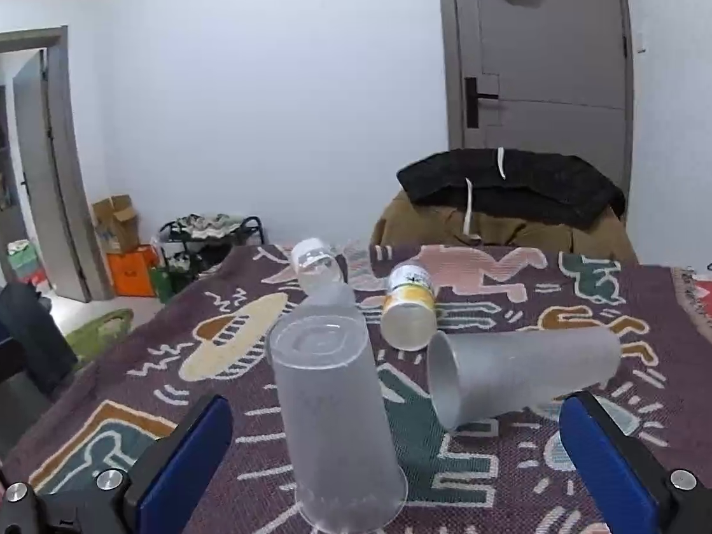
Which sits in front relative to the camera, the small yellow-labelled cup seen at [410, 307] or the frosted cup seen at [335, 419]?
The frosted cup.
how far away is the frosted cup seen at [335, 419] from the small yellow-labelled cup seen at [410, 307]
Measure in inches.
9.1 in.
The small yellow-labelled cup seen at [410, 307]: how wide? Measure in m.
0.058 m.
